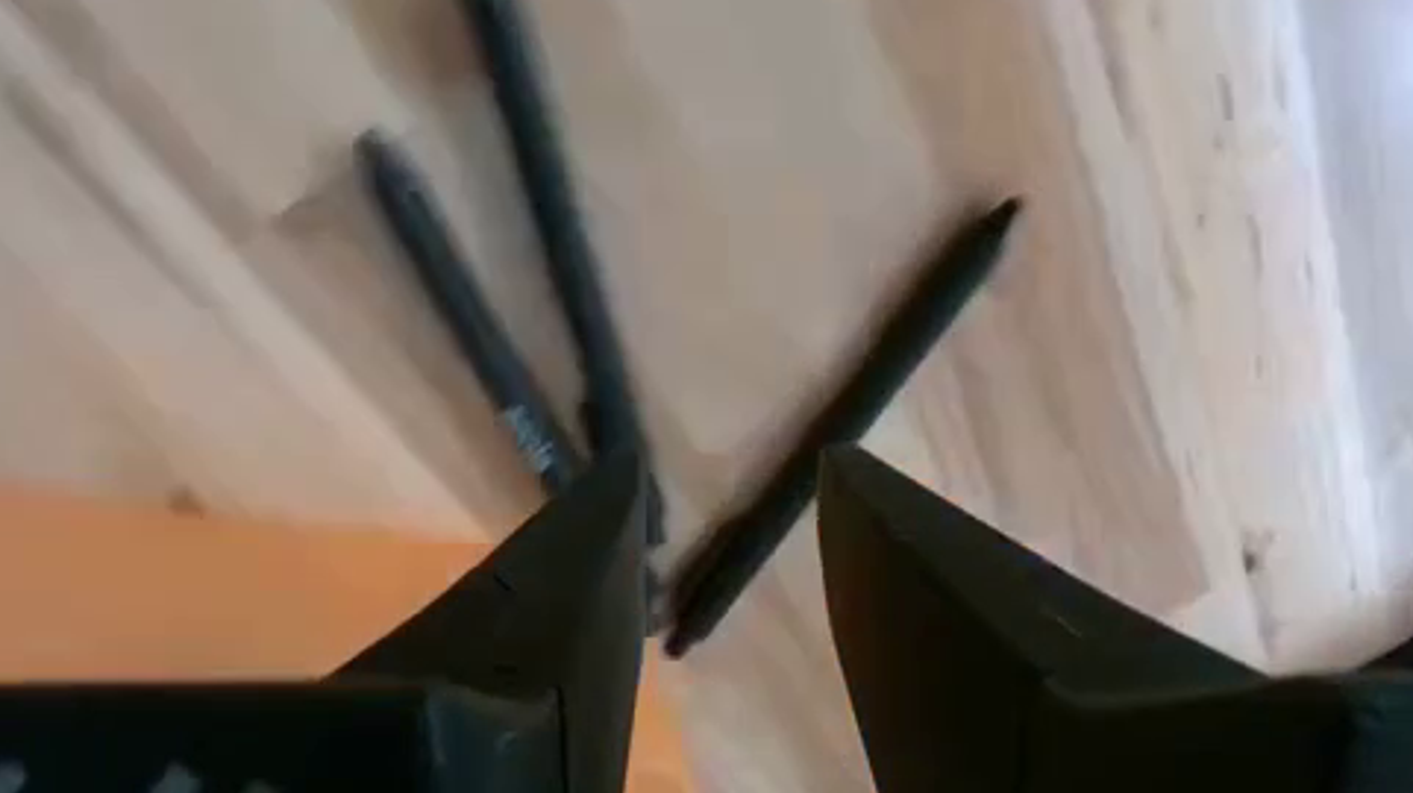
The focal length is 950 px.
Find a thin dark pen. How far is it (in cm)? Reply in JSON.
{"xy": [747, 538], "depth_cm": 24.7}
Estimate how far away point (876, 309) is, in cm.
22.8
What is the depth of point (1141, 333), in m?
0.256
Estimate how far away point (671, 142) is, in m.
0.197
